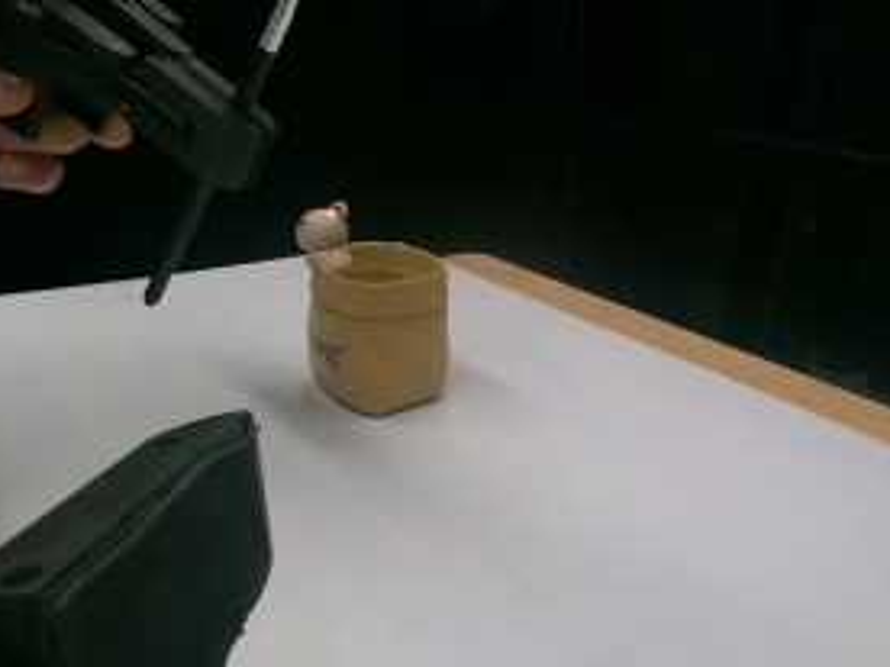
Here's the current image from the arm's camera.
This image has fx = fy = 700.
the small tan cup est. width ... 7.3 cm
sensor-to-small tan cup distance ... 36.1 cm
